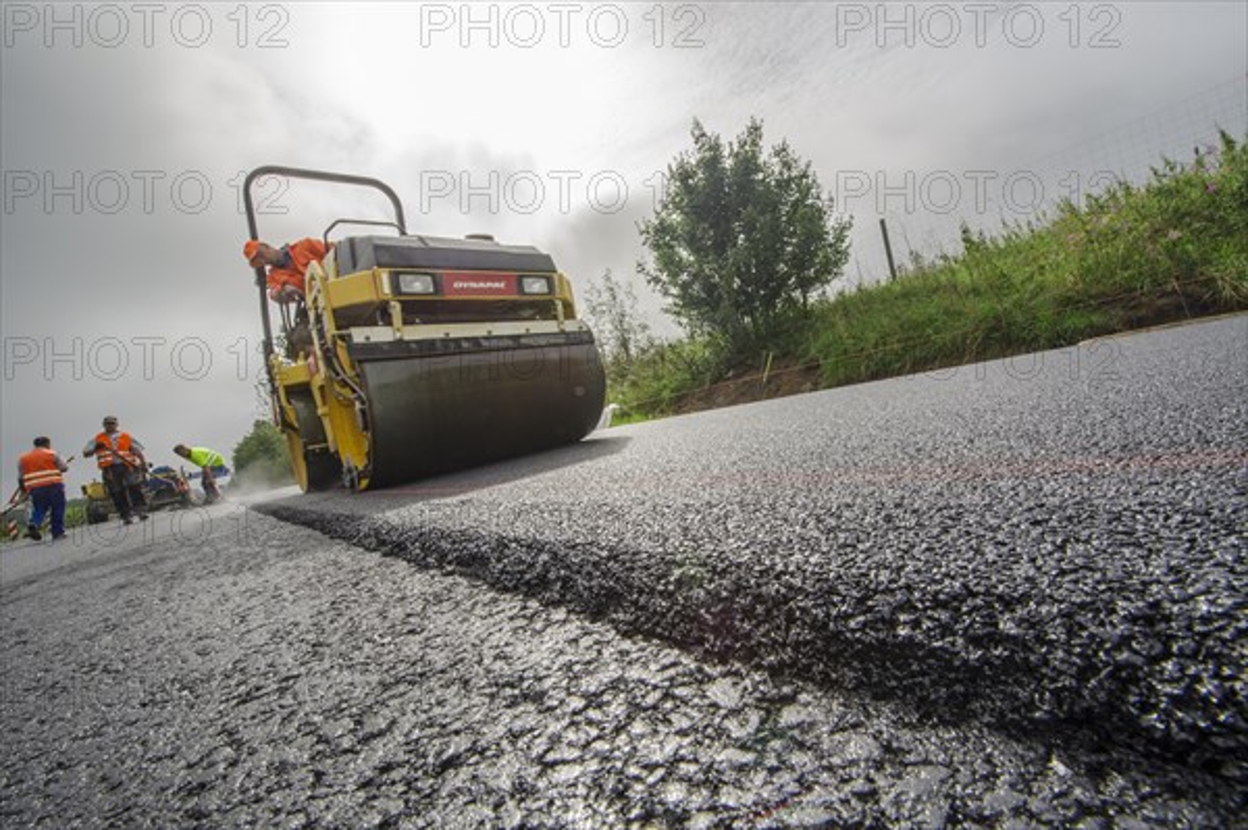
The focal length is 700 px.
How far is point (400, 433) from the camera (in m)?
3.813
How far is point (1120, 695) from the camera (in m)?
1.349
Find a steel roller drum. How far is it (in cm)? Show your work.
Pixel: (477, 400)
Endpoints: (371, 419), (604, 379)
Size in the image = √((604 - 371)² + (419 - 379)²) = 236 px
Actual size ≈ 137.7 cm
Distance = focal length × actual size / size in the image = 700 × 137.7 / 236 = 408.4 cm
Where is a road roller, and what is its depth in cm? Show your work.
Pixel: (423, 350)
Endpoints: (265, 329), (602, 379)
Size in the image = √((602 - 265)² + (379 - 329)²) = 341 px
Actual size ≈ 204.7 cm
Distance = focal length × actual size / size in the image = 700 × 204.7 / 341 = 420.2 cm
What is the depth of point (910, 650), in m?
1.464
